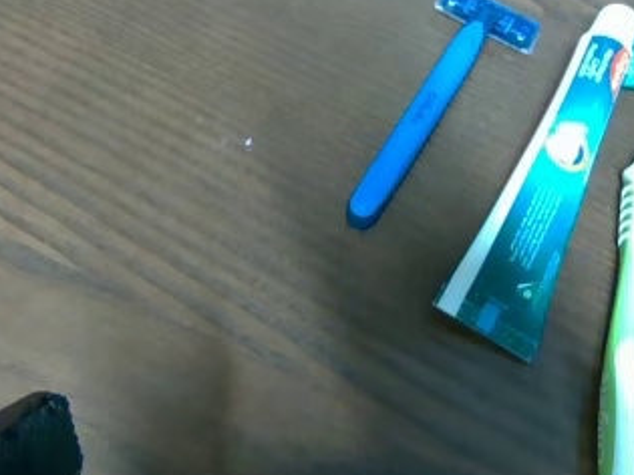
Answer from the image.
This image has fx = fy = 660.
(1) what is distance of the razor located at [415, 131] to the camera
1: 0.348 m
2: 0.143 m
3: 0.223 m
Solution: 3
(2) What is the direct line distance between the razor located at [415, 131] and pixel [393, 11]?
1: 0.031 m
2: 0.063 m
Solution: 2
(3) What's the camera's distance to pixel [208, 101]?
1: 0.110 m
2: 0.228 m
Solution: 2
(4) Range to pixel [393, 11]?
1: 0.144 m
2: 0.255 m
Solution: 2
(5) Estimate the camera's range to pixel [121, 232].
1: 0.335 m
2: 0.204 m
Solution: 2
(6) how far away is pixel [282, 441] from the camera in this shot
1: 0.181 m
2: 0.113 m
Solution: 1
